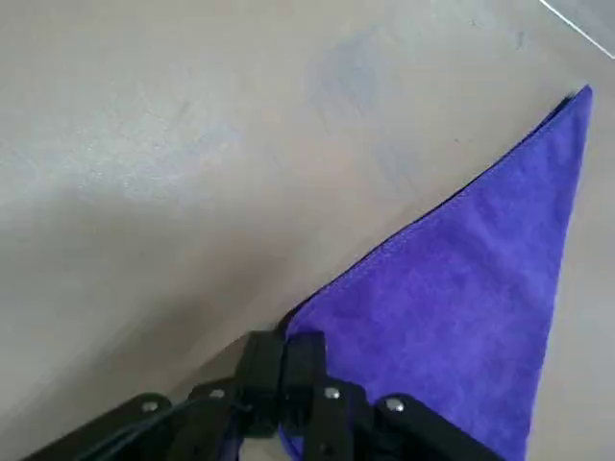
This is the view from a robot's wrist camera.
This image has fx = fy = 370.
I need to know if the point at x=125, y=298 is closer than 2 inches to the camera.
Nope
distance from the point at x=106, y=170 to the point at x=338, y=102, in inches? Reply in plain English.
Around 4.4 inches.
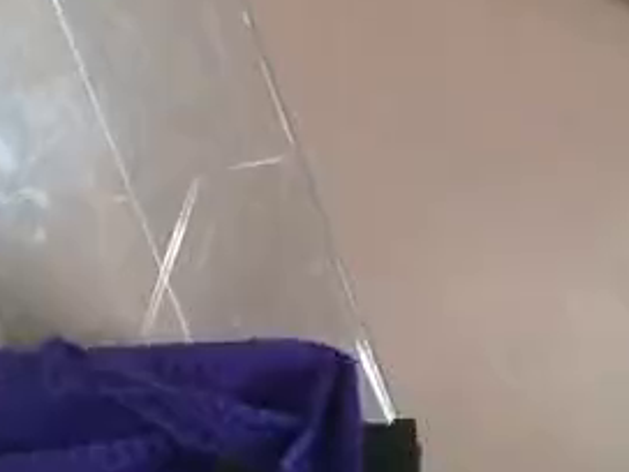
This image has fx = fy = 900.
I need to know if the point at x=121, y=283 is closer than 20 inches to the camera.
Yep
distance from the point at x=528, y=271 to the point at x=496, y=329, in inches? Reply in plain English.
Around 1.3 inches.
